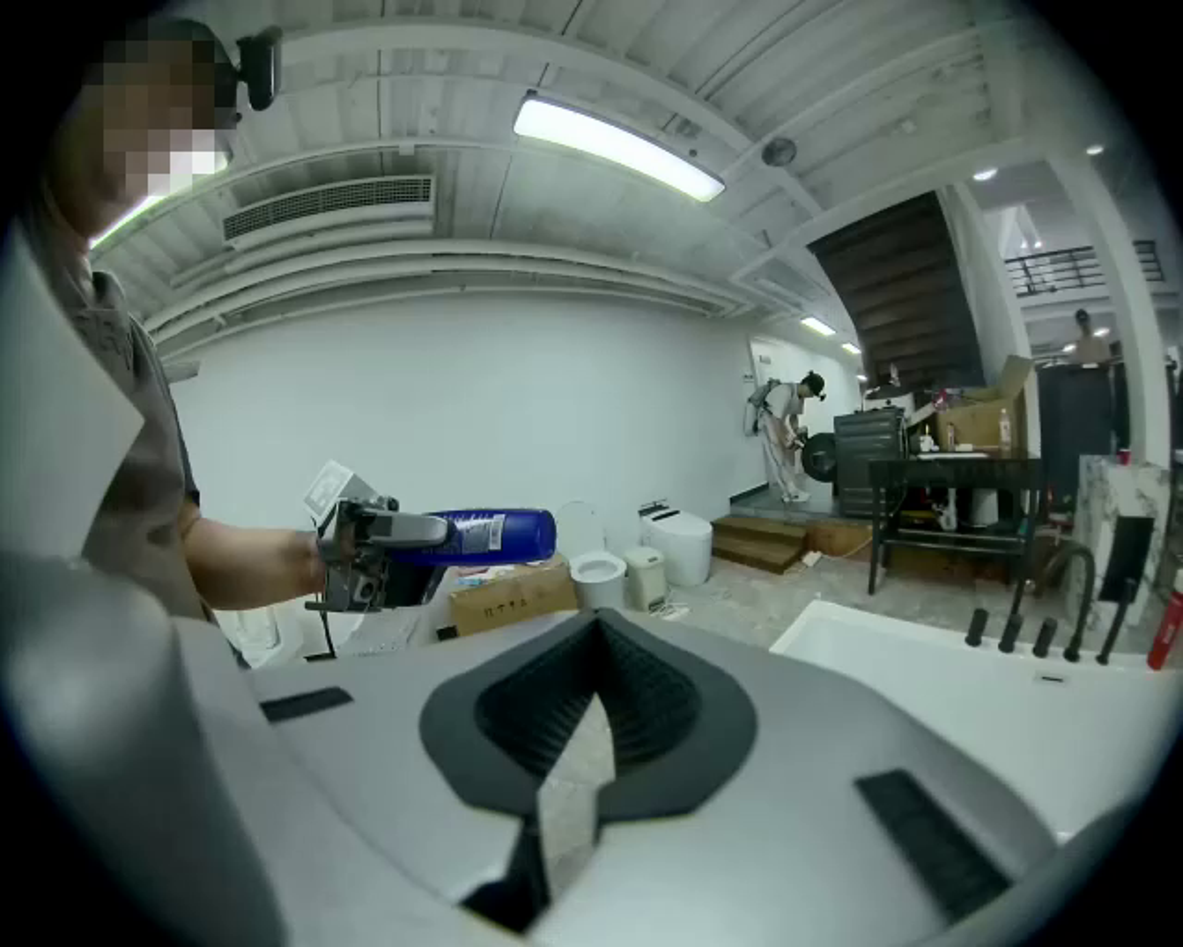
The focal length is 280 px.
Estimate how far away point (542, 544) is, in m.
0.22
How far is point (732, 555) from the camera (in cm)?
221.4
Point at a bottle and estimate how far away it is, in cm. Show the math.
Position in the image: (483, 537)
Endpoints: (471, 509), (471, 565)
Span in the image = 565 − 509 = 56 px
Actual span ≈ 4.9 cm
Depth = focal length × actual span ÷ span in the image = 280 × 4.9 ÷ 56 = 24.5 cm
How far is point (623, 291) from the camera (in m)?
2.20
